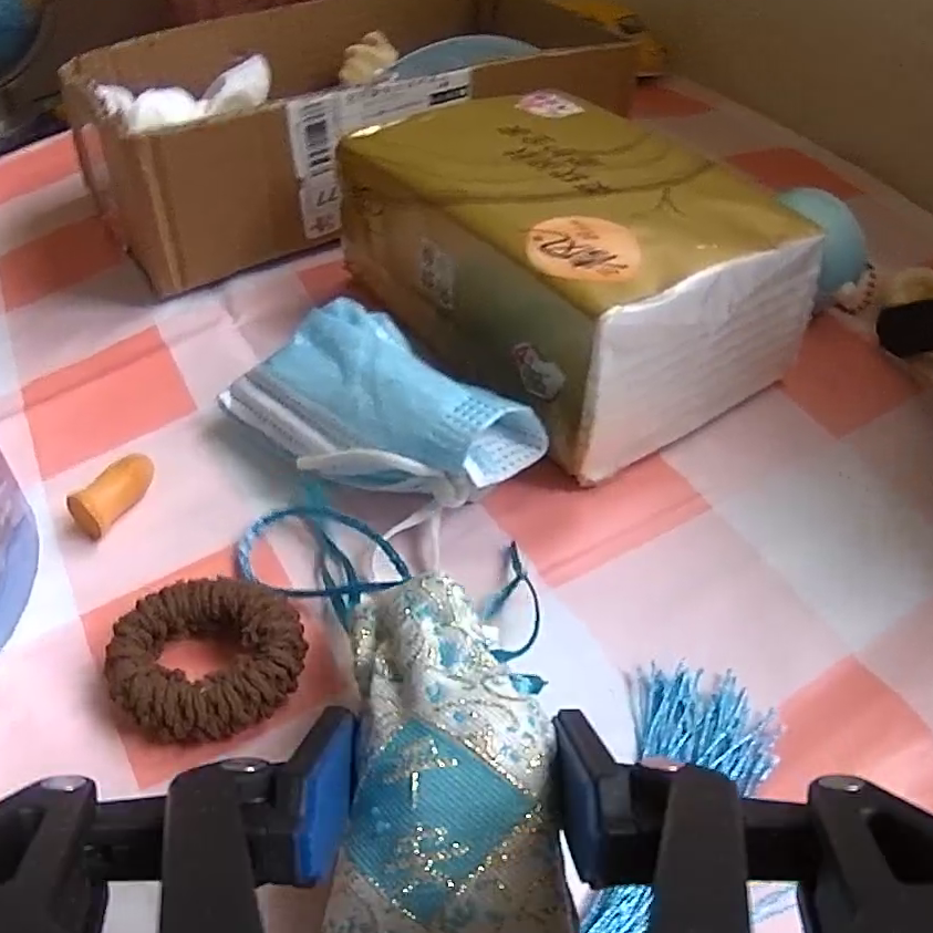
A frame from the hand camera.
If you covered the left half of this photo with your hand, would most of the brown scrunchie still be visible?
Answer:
no
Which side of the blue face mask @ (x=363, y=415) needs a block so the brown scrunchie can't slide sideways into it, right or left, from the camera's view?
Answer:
left
